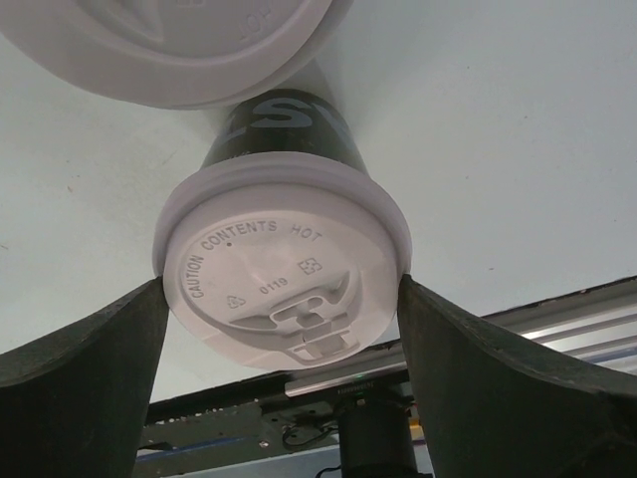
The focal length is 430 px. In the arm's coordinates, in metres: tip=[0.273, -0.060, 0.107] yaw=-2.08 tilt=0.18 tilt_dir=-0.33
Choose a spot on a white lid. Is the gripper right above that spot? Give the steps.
White lid: at (287, 261)
Where the gripper would land: (281, 287)
Offset right in the picture ≈ 0.002 m
Offset up in the picture ≈ 0.018 m
Picture right, in the arm's axes = (cos(yaw), sin(yaw)) = (cos(-2.08), sin(-2.08)) = (-0.487, -0.873)
Picture up, in the arm's axes = (-sin(yaw), cos(yaw)) = (0.873, -0.487)
Move = offset right × picture right + offset up × picture up = 0.002 × (-0.487, -0.873) + 0.018 × (0.873, -0.487) = (0.015, -0.011) m
Goal = tip + move = (0.273, -0.060) + (0.015, -0.011) = (0.288, -0.071) m
Length of the move = √(0.015² + (-0.011)²) = 0.019 m
Lined up (within 0.02 m)? 0.019 < 0.02, so yes
